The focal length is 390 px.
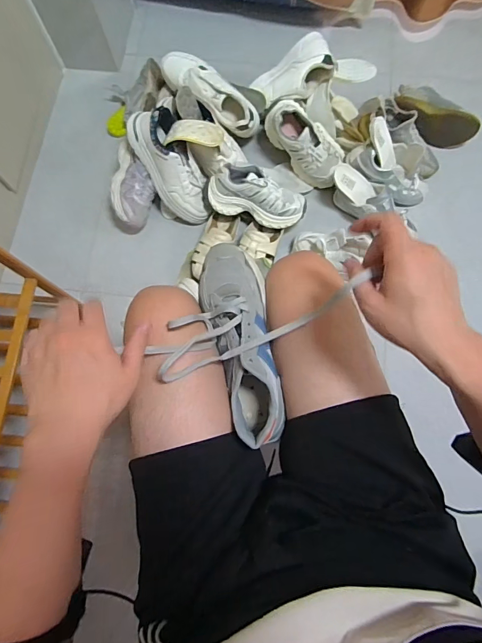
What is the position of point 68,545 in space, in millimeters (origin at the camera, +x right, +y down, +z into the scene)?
(-148, 192, 331)

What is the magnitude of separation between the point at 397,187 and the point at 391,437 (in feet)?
2.59

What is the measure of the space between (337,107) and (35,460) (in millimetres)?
1173

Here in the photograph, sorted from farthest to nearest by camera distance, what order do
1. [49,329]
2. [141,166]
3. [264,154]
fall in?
[264,154] → [141,166] → [49,329]

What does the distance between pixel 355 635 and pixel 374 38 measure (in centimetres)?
160.7

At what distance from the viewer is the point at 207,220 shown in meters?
1.05

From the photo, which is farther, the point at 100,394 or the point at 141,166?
the point at 141,166

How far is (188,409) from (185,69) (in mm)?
948

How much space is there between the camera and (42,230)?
108.3 cm

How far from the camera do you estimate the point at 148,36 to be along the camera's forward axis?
127.3 cm

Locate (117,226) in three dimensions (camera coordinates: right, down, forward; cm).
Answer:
(-35.2, -27.1, 110.0)

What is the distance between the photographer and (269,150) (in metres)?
1.13

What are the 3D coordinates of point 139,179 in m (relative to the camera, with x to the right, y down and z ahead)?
(-0.272, -0.378, 1.030)

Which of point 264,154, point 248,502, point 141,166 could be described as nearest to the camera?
point 248,502

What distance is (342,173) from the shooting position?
101.9cm

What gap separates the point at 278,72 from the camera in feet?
3.48

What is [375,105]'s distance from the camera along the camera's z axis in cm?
108.7

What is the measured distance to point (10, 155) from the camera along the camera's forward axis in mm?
1050

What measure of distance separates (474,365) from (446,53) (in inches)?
58.33

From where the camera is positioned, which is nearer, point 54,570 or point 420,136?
point 54,570

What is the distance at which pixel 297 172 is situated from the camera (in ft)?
3.62

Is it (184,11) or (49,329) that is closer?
(49,329)

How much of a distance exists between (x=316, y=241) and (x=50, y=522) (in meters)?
0.85
